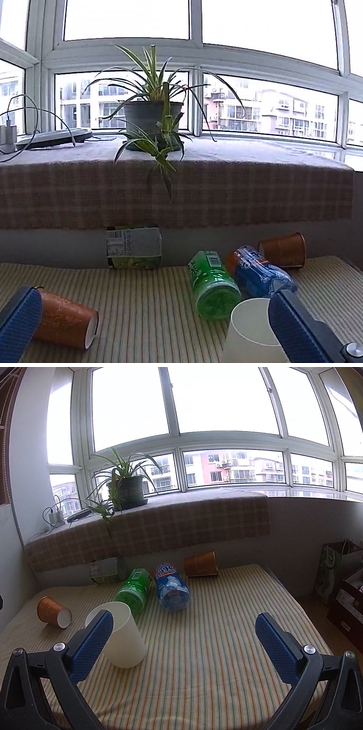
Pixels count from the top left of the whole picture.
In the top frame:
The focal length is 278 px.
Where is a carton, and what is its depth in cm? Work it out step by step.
Location: (134, 248)
Opposite edges: (106, 247), (161, 247)
Size in pixels = 161 - 106 = 55 px
Actual size ≈ 9.8 cm
Distance from the camera = focal length · actual size / size in pixels = 278 · 9.8 / 55 = 49.5 cm
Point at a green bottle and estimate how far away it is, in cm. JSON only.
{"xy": [212, 289], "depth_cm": 35.6}
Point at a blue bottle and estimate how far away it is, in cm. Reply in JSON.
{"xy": [262, 276], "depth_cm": 38.4}
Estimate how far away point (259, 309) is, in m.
0.268
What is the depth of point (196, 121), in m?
1.272
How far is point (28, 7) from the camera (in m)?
0.933
